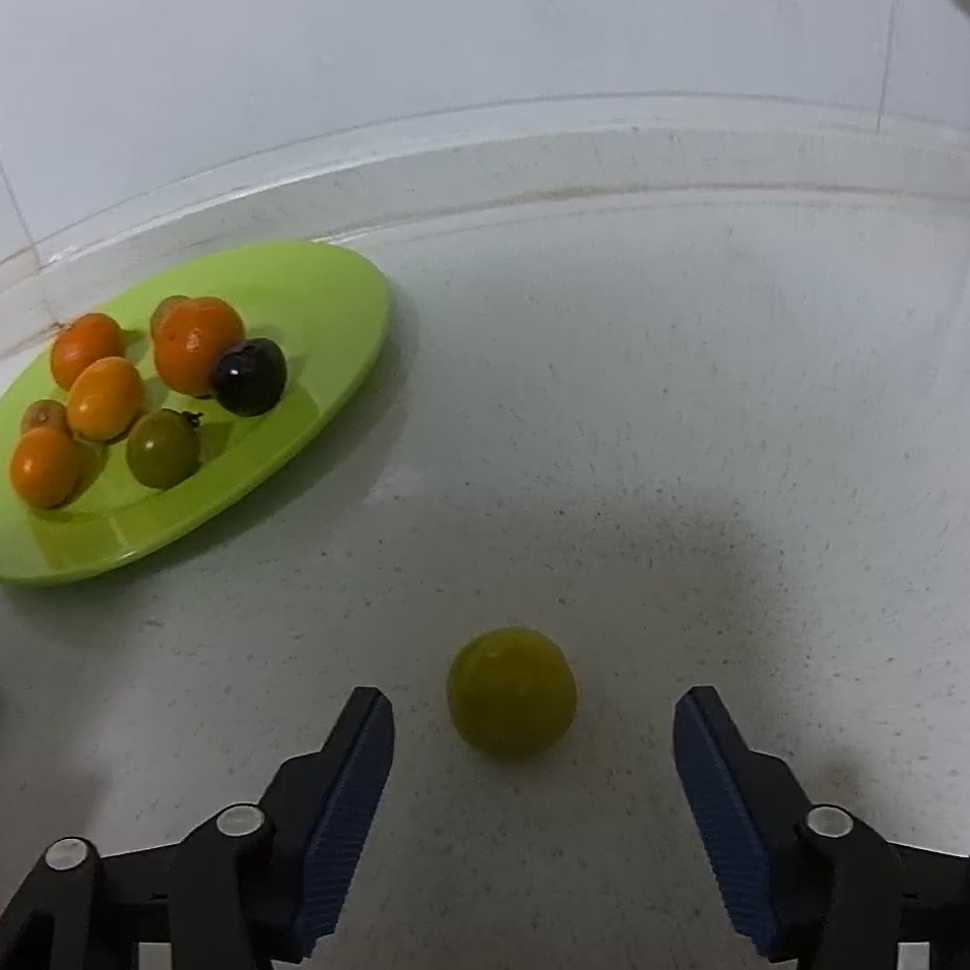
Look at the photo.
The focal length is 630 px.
(1) Estimate depth: the green plate located at column 318, row 302. Say it as you would aloud.
Solution: twenty-five centimetres
(2) Quick check: the yellow-green fruit located at column 510, row 683 wider than 1.5 centimetres?
Solution: yes
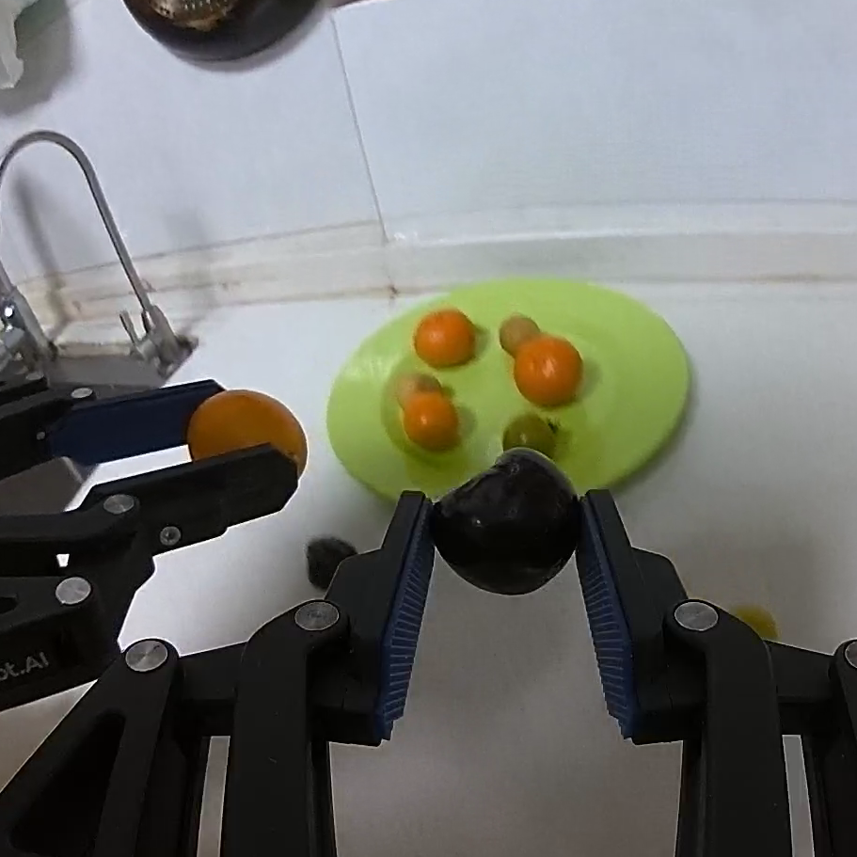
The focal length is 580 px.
(3) Estimate depth: the green fruit located at column 530, row 432. Say it as you would aloud.
Solution: twenty-nine centimetres
(4) Quick check: the dark fruit located at column 508, row 529 wider than 6.4 centimetres?
Solution: no
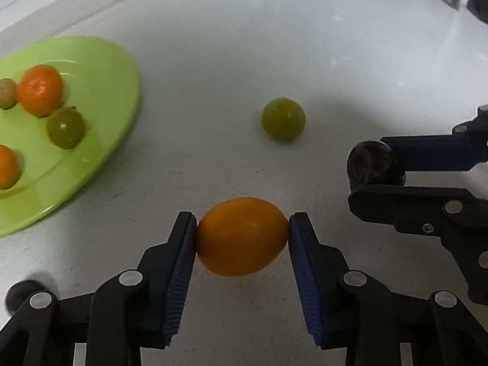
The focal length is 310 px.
(5) Estimate depth: the orange located at column 241, row 235. Say it as you would aloud.
Solution: eleven centimetres
(6) Quick check: the green fruit located at column 283, row 116 wider than 7 centimetres?
Solution: no
